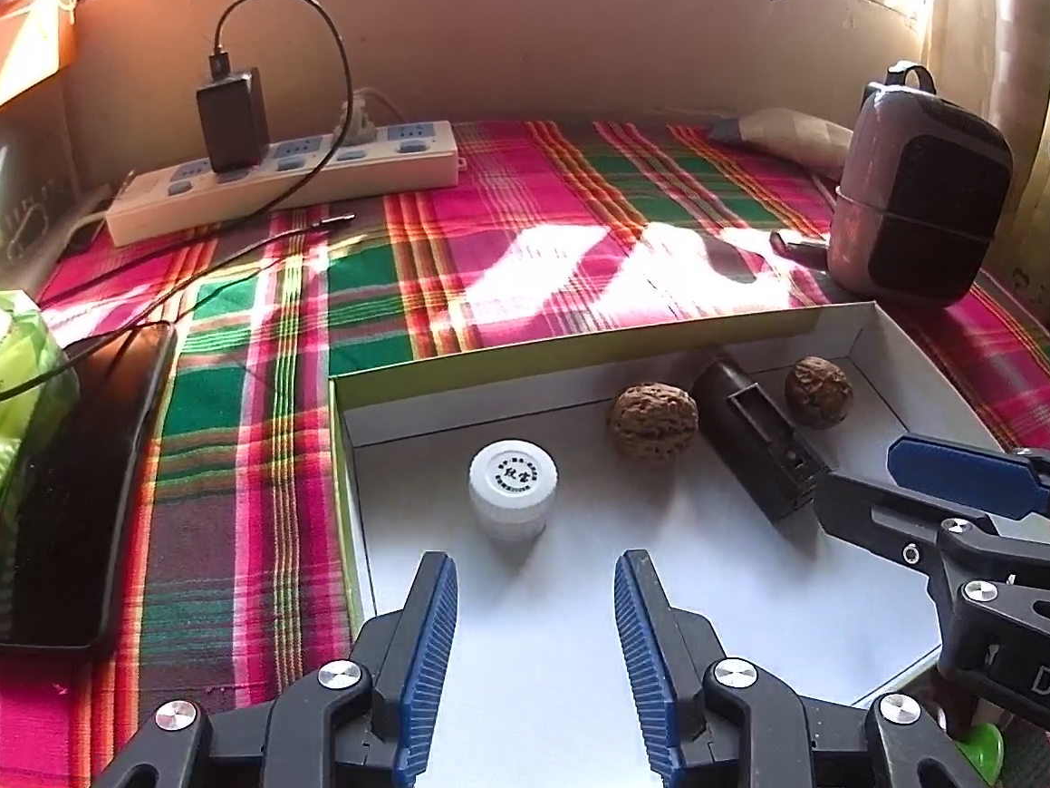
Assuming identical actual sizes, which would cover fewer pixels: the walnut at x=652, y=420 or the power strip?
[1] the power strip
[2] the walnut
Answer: 1
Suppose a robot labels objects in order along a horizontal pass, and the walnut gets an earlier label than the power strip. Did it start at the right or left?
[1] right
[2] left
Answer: 1
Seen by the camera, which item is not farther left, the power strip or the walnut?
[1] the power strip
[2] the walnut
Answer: 2
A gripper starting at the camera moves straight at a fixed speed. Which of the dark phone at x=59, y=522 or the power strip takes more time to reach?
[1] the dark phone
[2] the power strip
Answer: 2
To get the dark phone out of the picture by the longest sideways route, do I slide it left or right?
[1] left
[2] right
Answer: 2
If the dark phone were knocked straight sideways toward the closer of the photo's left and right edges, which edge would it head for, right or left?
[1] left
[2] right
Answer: 1
